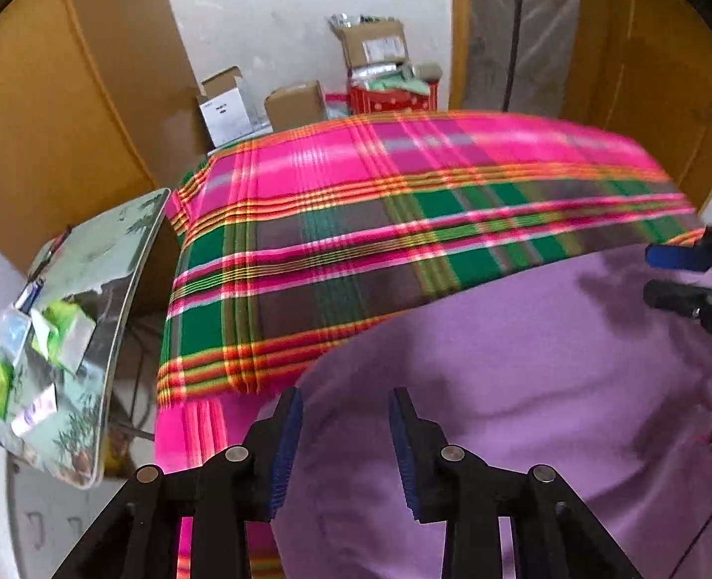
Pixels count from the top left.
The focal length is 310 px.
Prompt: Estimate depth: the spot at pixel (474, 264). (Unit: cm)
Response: ~21.6 cm

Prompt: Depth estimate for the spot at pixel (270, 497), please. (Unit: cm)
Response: ~6.1 cm

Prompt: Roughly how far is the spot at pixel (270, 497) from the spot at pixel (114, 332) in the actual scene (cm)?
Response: ~45.9 cm

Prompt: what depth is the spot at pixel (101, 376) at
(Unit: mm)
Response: ~319 mm

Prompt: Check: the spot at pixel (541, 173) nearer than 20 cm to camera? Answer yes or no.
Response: no

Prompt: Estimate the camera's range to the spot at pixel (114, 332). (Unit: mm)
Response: ~360 mm

